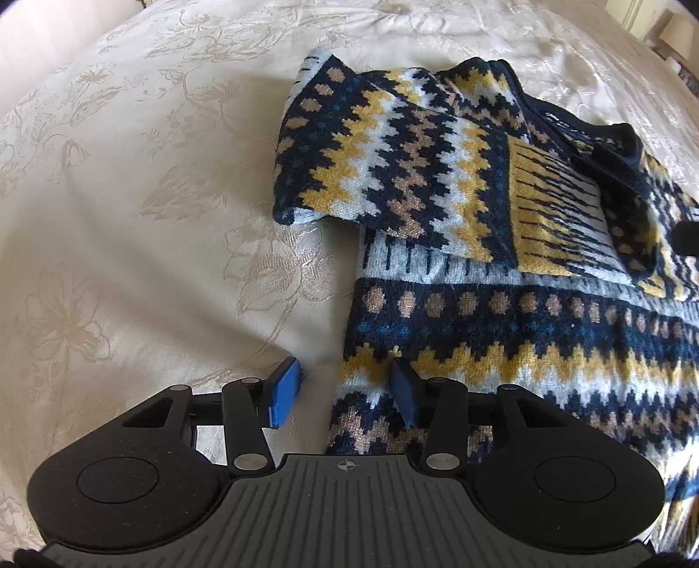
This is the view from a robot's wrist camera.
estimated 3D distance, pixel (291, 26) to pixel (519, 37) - 33.4cm.
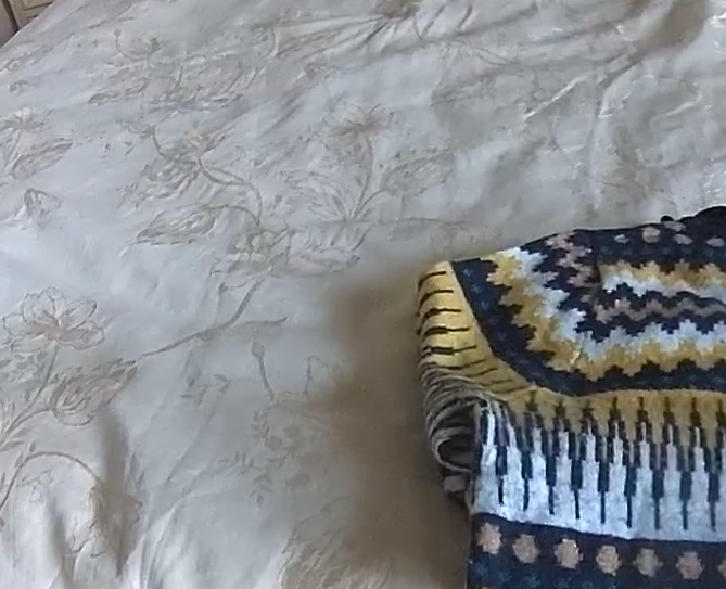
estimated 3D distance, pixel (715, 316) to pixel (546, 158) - 21.9cm.
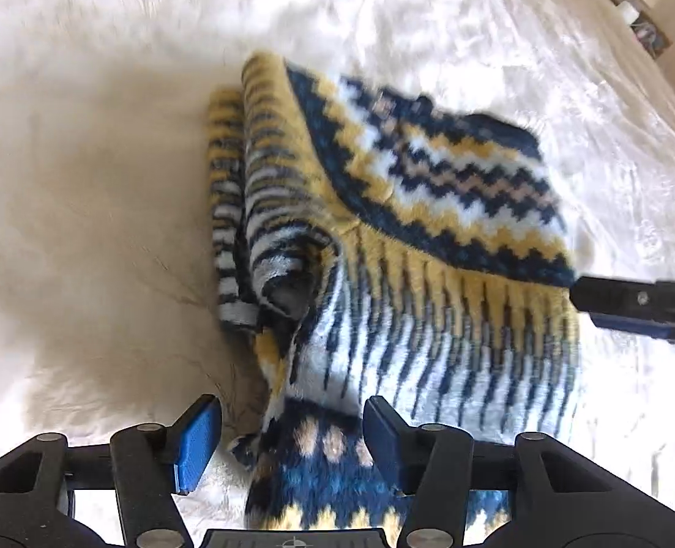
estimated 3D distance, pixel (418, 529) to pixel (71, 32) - 30.7cm.
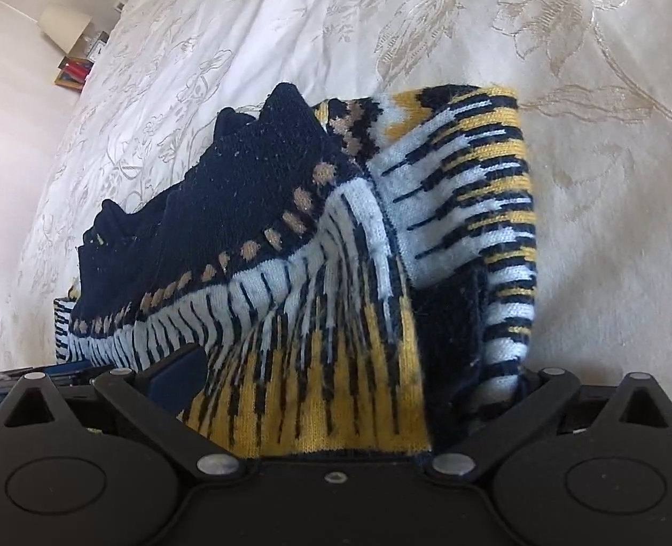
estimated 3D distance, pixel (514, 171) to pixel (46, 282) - 60.7cm.
